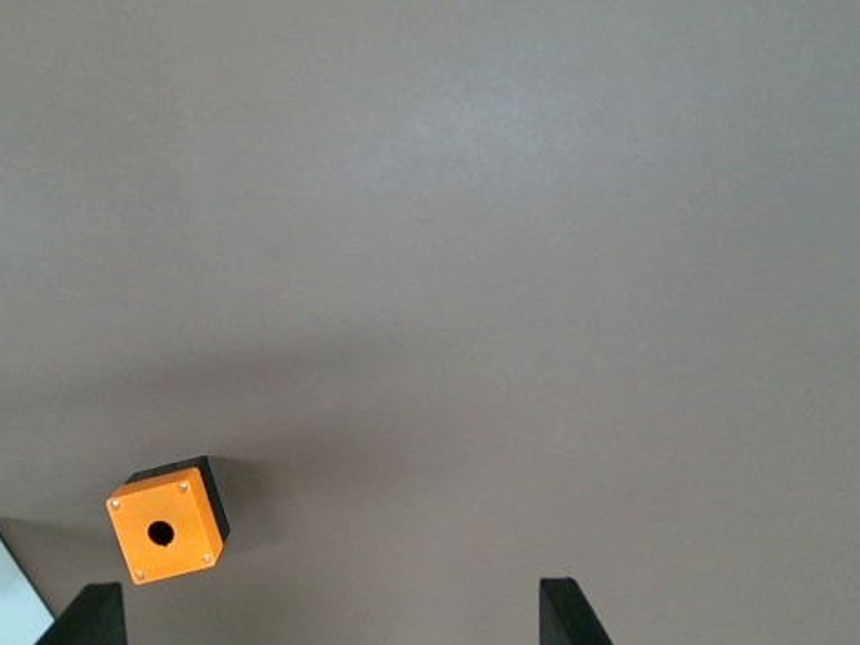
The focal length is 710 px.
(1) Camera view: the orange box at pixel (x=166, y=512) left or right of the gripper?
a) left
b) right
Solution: a
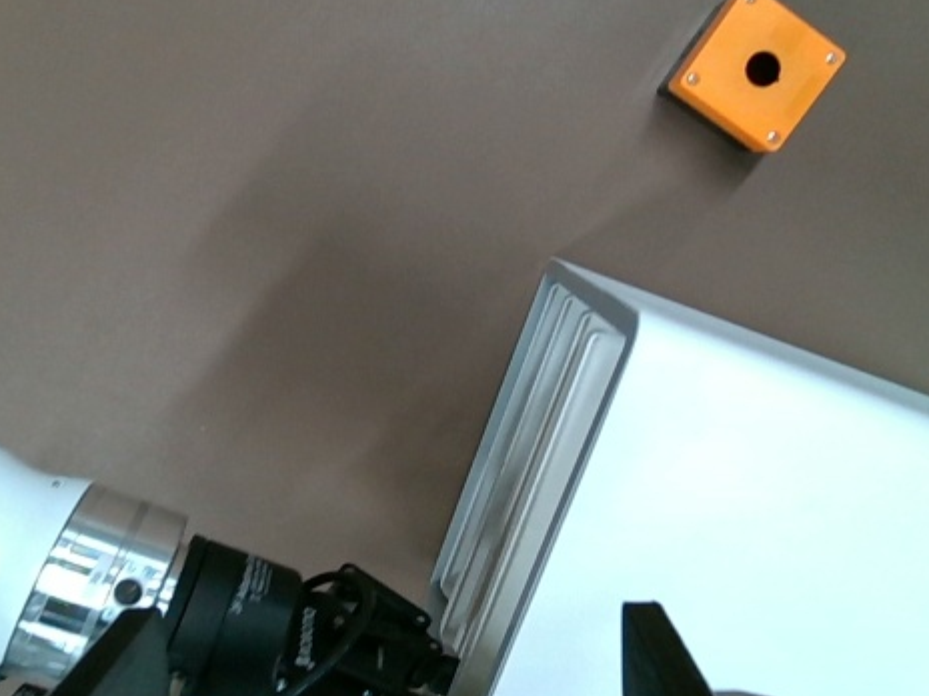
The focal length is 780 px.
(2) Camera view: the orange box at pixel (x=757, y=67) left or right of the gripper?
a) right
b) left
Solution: a
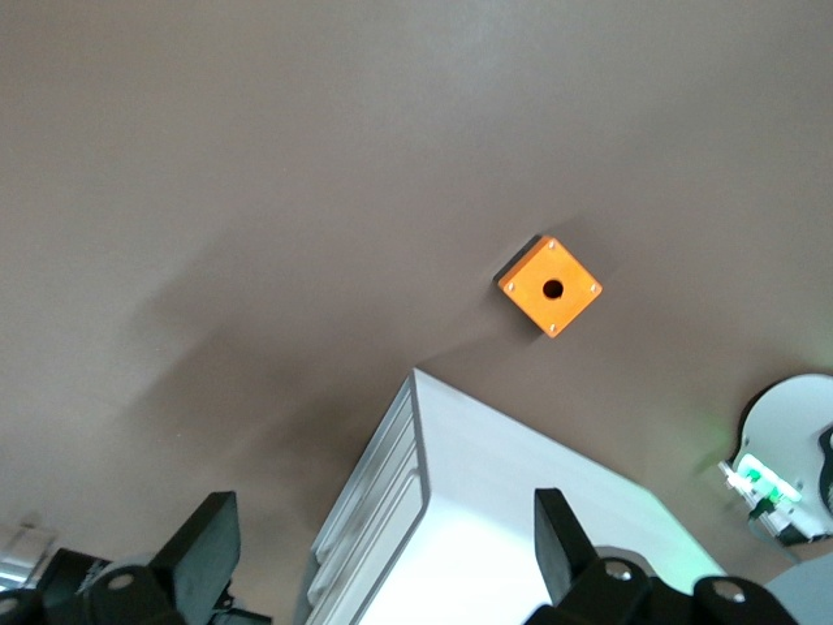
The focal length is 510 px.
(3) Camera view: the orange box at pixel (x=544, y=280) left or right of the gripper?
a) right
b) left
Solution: a
